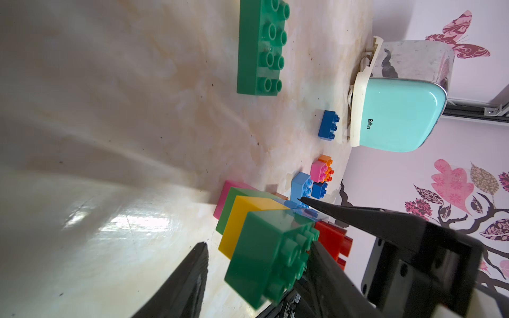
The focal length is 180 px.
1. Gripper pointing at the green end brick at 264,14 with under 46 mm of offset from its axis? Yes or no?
no
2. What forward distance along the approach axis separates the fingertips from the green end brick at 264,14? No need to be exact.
79 mm
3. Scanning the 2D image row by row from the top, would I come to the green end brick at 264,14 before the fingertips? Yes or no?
yes
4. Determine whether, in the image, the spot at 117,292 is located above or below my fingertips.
below
